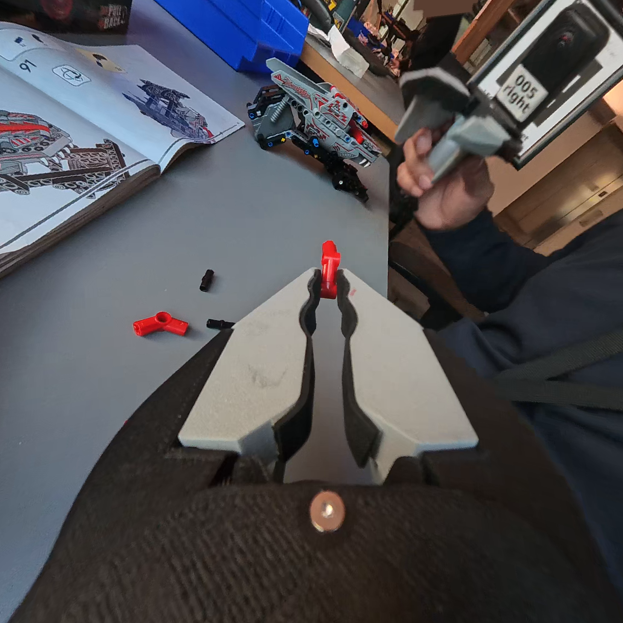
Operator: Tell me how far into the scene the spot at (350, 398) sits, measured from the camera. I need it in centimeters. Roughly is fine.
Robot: ~7 cm
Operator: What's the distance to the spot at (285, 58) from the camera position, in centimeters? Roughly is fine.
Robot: ~53 cm
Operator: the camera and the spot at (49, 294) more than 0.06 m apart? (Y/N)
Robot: Y
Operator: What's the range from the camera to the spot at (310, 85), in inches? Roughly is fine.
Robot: ~13 in
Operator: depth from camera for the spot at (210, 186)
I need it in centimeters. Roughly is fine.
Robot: ~26 cm
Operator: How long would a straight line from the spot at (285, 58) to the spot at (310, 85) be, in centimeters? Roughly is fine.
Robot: ~29 cm
